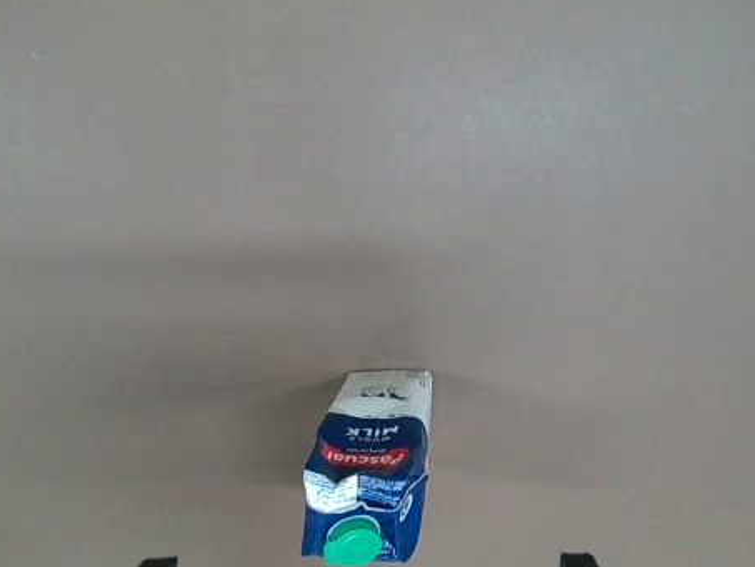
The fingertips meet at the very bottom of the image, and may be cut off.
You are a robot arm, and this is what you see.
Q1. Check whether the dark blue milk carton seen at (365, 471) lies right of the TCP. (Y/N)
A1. N

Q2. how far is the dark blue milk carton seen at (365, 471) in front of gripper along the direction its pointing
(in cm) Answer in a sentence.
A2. Along where the gripper points, the separation between its tips and the dark blue milk carton seen at (365, 471) is 22.1 centimetres.

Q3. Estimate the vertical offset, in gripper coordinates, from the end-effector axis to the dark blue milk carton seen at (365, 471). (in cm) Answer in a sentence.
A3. The up/down offset of the dark blue milk carton seen at (365, 471) from the tool axis, in the end effector's frame, is 5.0 centimetres down.

